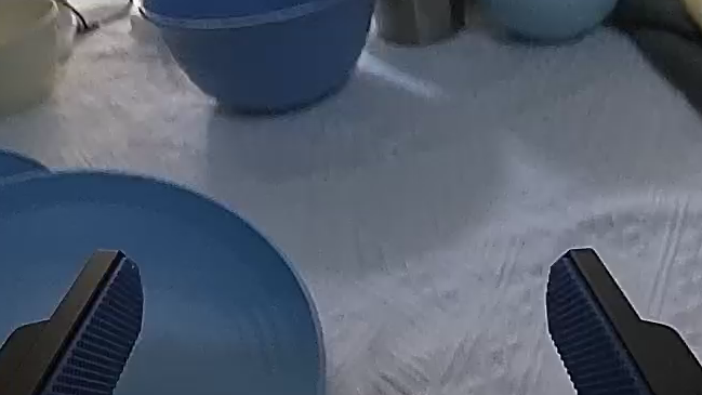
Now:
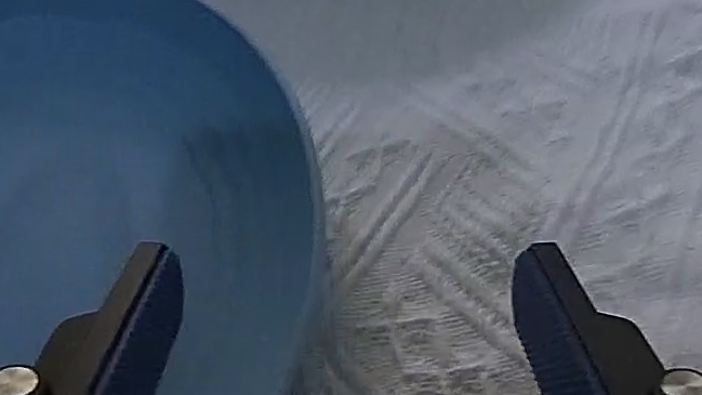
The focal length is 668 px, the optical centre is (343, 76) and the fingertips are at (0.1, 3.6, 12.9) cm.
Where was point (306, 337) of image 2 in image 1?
out of view
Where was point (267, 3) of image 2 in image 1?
[260, 209]
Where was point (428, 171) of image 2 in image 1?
[377, 327]
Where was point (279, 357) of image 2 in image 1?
out of view
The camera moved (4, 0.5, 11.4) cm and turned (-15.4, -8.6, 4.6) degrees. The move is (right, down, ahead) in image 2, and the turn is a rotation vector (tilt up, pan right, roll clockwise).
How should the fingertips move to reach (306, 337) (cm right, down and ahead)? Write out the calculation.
Same point in image 1: out of view, so can't triangulate
Depth by eye ≈ 12.2 cm
Right of the camera ≈ -0.7 cm
Down from the camera ≈ 5.0 cm
Offset = (right, down, depth) - fingertips = (-0.7, 5.0, 12.2) - (0.1, 3.6, 12.9) = (-0.8, 1.4, -0.7) cm
Between the fingers? maybe
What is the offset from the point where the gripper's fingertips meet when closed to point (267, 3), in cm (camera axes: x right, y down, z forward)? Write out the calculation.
Same point in image 1: (260, 209)
Lens distortion: small
Corrected for the turn = (260, 209) rotated by (15.4, 8.6, -4.6) degrees = (365, 29)
Shift in x = 365 - 267 = 98 px
Pixels from centre = 365 - 343 = 22 px
Depth = (focal length · move right - pixels from centre · move ahead) / shift = (668 · 4 - 22 · 11.4) / 98 = (2672 - 250.8) / 98 = 2421.2 / 98 = 24.7 cm
Right of the camera = (x - centre x) · depth / focal length = (267 - 343) · 24.7 / 668 = -2.8 cm
Down from the camera = (y - centre y) · depth / focal length = (3 - 76) · 24.7 / 668 = -2.7 cm
Offset = (right, down, depth) - fingertips = (-2.8, -2.7, 24.7) - (0.1, 3.6, 12.9) = (-2.9, -6.3, 11.8) cm
Between the fingers? no
